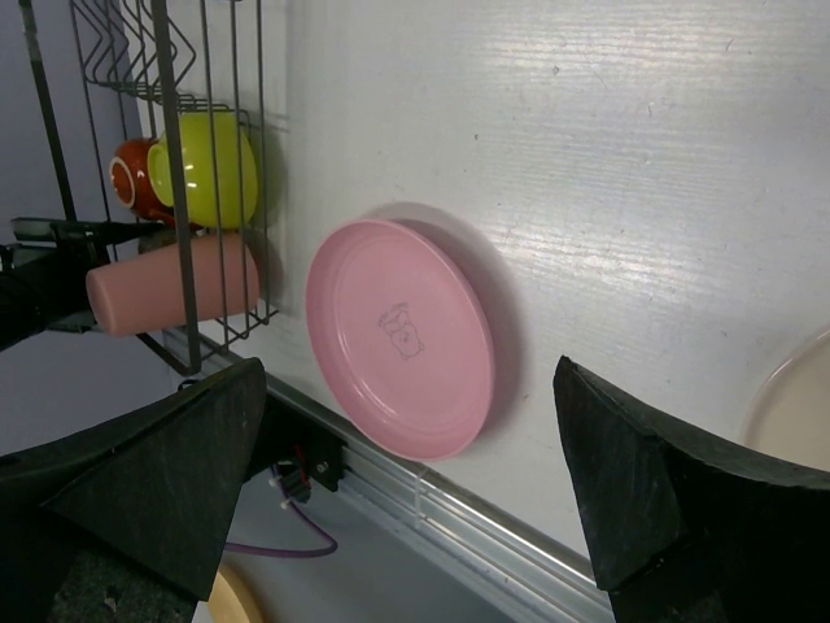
Input: Sideways bump of the salmon-pink cup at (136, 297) with the gripper: leading edge is right or left, camera view?
Output: left
Input: If the robot shifts sideways to the camera's right, does it go toward or away from the salmon-pink cup?
Output: away from
